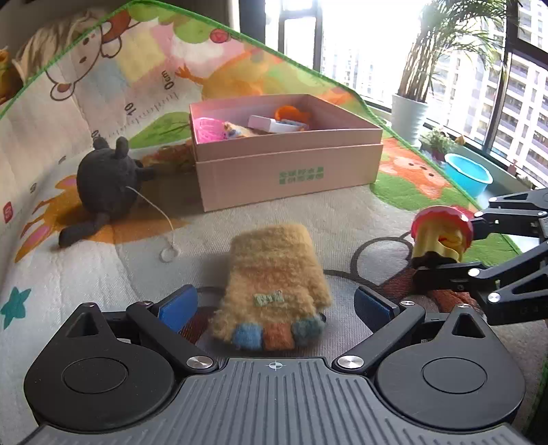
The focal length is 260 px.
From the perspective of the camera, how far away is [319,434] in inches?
1.44

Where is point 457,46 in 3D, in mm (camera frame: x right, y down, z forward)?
(1320, -1295, 1130)

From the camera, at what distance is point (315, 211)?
0.796 feet

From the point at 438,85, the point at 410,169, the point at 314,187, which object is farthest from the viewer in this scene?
the point at 438,85

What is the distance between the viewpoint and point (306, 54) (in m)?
2.579

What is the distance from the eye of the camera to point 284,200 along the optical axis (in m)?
0.254

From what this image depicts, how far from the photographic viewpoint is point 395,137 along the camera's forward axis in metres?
0.419

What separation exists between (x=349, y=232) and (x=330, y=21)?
9.850 ft

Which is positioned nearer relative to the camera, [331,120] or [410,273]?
[410,273]

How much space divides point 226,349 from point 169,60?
0.558 m

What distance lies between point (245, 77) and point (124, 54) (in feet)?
0.946

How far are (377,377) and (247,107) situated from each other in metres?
0.388

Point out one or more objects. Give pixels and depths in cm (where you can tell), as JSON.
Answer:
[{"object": "black plush toy", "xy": [106, 181], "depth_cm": 18.8}, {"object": "fuzzy yellow mitten", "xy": [274, 270], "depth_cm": 15.3}, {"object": "potted plant", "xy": [409, 116], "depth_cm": 154.4}, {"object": "blue basin", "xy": [467, 174]}, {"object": "ring", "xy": [169, 253]}, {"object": "pink cardboard box", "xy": [287, 171], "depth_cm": 23.8}]

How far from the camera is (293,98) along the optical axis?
1.267 feet

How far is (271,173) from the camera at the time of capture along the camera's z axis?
0.234 meters

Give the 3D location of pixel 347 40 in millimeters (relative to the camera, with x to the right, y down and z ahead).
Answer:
(783, -1974, 2127)

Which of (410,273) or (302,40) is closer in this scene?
(410,273)

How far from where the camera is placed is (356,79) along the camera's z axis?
2.323 meters
